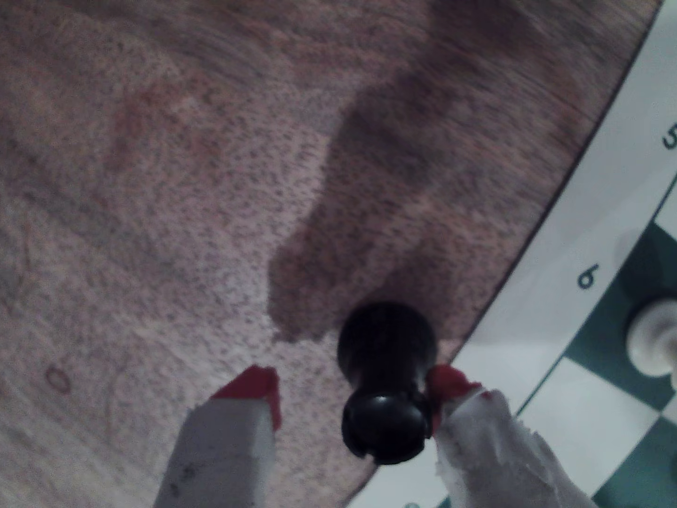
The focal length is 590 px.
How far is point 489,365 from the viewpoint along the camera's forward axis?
124 millimetres

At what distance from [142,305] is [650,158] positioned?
0.390ft

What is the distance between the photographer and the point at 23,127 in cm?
11.7

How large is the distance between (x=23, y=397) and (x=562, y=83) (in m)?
0.16

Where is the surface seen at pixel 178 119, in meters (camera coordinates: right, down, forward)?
(-0.034, -0.028, 0.115)

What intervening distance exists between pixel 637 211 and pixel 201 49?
9.9cm

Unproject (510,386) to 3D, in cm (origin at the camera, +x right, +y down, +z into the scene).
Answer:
(3.9, 3.0, 12.5)

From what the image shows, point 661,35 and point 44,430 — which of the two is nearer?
point 661,35

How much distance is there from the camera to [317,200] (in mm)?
118

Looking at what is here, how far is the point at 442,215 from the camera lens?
0.382ft

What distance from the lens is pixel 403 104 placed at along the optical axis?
4.36 inches

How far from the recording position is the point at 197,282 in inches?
4.91

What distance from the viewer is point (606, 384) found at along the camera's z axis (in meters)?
0.12

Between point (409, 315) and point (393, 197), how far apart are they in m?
0.03

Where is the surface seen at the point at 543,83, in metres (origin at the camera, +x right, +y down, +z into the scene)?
(0.041, -0.035, 0.107)

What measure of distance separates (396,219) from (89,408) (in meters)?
0.10

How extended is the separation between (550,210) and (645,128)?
0.03 metres

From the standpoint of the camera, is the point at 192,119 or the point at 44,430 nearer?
the point at 192,119

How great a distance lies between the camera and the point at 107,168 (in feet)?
0.39

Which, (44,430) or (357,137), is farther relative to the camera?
(44,430)

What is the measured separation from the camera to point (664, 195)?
110 mm
